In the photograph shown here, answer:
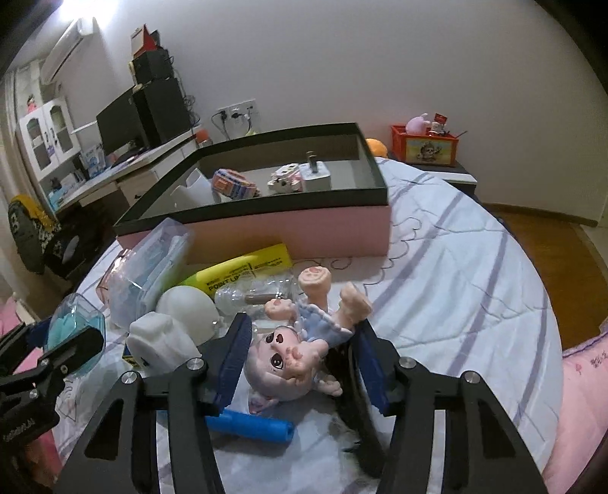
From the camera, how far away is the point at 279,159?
34.5cm

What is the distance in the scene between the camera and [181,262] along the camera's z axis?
162 mm

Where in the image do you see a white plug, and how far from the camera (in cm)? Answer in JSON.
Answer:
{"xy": [315, 176], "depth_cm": 18.5}

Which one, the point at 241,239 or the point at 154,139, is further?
the point at 154,139

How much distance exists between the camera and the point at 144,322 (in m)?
0.107

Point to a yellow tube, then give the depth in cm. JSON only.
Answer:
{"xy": [246, 271], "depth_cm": 17.1}

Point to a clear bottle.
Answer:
[257,294]

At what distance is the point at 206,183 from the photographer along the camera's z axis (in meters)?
0.249

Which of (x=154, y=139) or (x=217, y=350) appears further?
(x=154, y=139)

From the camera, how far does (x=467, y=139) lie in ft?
3.186

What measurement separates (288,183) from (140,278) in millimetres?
184

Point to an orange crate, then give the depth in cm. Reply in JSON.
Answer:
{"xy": [426, 147], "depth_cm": 91.1}

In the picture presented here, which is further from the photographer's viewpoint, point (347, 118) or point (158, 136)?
point (347, 118)

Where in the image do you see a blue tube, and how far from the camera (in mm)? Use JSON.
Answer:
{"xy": [251, 421], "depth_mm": 89}

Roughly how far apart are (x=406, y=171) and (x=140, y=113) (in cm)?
126.0

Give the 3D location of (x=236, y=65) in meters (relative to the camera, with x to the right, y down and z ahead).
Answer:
(-0.334, -1.050, 0.903)

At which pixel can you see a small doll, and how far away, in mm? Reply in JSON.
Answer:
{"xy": [283, 357], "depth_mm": 99}

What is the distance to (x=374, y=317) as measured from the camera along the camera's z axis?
0.138 meters

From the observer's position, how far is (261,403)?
99mm

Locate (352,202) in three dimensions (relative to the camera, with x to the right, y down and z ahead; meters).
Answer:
(0.036, -0.039, 0.151)

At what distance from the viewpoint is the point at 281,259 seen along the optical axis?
17.7cm

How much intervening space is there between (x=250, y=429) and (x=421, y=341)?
0.105 meters

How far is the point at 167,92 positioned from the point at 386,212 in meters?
1.350
